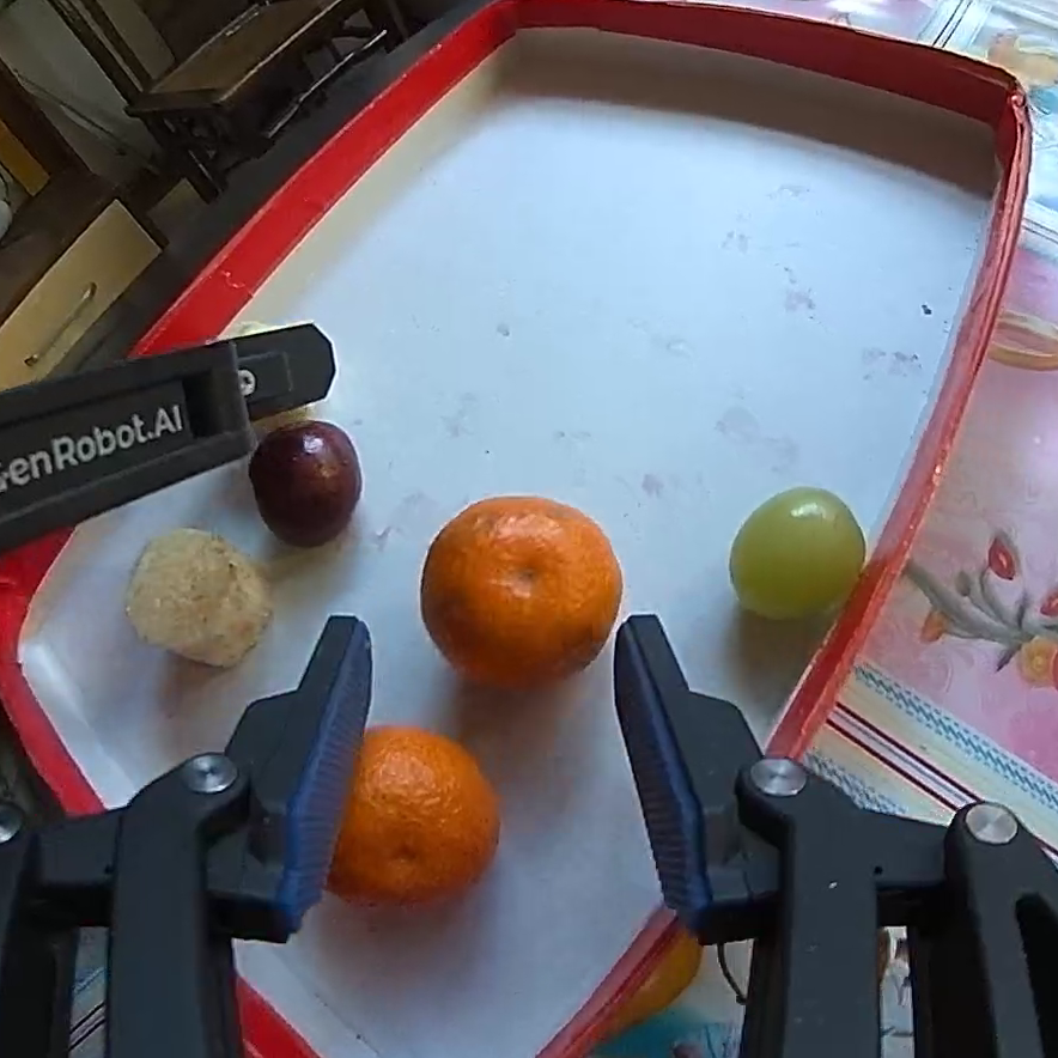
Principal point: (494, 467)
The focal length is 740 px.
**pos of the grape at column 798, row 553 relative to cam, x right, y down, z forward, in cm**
(5.4, 1.7, 12.0)

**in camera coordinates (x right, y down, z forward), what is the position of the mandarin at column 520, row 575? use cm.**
(0.5, 2.0, 12.2)

